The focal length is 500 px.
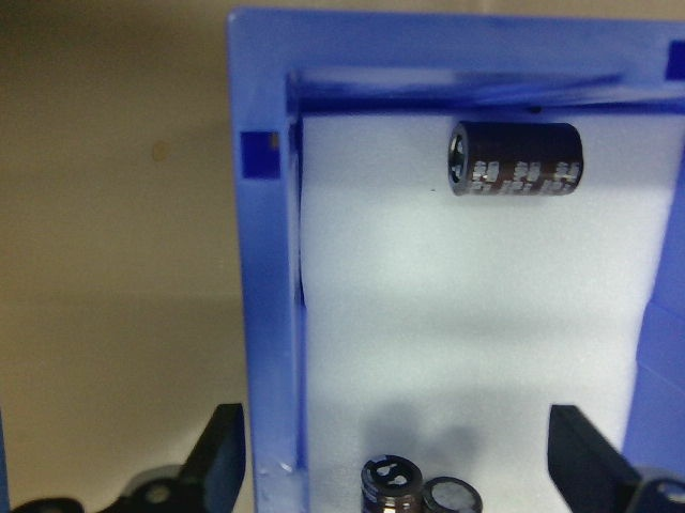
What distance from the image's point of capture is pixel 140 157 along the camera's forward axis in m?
0.228

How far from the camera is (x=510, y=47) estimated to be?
11.1 centimetres

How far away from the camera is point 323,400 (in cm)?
25.6

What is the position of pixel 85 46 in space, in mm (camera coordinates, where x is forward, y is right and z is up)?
(216, -114, 92)

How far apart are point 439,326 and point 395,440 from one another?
0.224 feet

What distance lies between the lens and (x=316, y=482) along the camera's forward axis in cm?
26.9

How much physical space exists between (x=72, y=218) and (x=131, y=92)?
65 mm

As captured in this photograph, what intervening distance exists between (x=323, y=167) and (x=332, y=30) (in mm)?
128

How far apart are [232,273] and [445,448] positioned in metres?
0.149

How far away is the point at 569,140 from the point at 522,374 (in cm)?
12.5

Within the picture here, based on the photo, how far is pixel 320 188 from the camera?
23.6cm

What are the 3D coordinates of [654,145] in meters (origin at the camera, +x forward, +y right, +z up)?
(0.243, 0.151, 0.055)

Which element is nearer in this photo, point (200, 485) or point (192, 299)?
point (200, 485)

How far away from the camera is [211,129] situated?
22.8 cm

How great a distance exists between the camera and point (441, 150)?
0.772 ft

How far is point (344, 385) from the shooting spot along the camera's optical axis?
255 millimetres

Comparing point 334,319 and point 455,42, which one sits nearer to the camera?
point 455,42

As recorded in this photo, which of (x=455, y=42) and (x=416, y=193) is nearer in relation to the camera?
(x=455, y=42)

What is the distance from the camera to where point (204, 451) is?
11.6 cm

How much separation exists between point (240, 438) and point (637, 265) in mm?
220

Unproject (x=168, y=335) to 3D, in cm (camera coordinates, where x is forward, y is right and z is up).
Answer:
(25.0, -9.0, -3.9)
